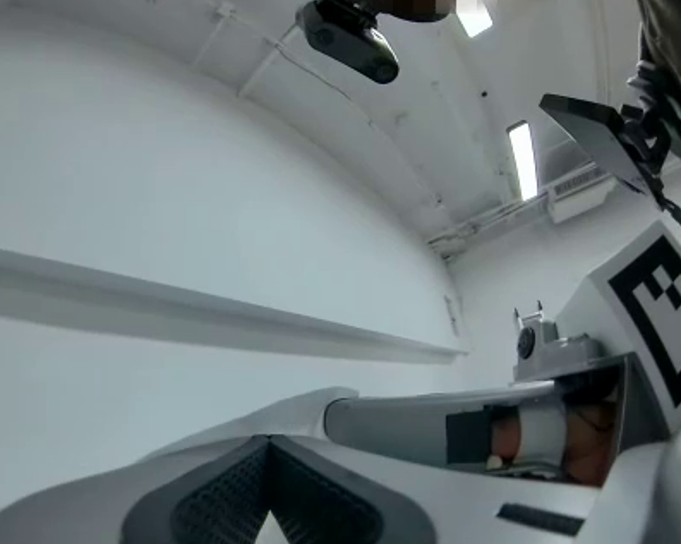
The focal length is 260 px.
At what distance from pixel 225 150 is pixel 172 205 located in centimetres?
55.8

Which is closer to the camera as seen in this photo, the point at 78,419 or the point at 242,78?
the point at 78,419

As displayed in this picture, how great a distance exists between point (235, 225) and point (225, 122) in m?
0.77

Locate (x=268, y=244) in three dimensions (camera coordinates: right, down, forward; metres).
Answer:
(-0.337, -0.137, 1.209)

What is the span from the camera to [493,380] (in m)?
3.43

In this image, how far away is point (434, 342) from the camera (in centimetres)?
258.2

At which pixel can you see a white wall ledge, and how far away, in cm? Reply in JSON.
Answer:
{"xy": [131, 304], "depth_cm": 71.4}

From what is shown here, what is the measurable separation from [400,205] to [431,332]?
1.51 meters

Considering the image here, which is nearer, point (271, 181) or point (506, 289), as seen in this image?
point (271, 181)

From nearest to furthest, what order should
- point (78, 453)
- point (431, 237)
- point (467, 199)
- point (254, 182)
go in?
point (78, 453) → point (254, 182) → point (467, 199) → point (431, 237)

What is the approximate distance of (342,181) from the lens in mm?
2317

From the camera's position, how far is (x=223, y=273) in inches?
36.65

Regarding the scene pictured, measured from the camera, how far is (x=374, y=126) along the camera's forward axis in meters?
2.07

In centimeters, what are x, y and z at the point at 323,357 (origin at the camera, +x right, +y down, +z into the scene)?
(-8.5, 48.4, 142.2)

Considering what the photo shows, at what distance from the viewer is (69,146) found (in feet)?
1.89

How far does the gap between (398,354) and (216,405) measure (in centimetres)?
167.5

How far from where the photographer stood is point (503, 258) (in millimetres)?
3929

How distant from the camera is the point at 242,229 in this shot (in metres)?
1.11
